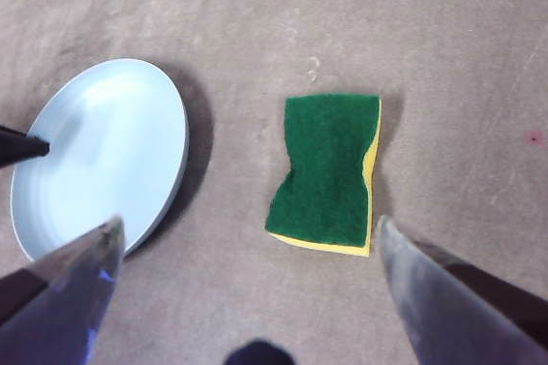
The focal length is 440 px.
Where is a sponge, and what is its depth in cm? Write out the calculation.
Pixel: (320, 206)
Opposite edges: (316, 249), (329, 94)
Apparent size = √((329 - 316)² + (249 - 94)²) = 156 px
Actual size ≈ 10.2 cm
Depth = focal length × actual size / apparent size = 440 × 10.2 / 156 = 28.8 cm
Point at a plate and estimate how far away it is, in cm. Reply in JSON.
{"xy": [114, 129], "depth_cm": 41.8}
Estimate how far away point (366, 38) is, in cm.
33.8
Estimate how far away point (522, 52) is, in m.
0.283
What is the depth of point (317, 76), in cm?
34.6
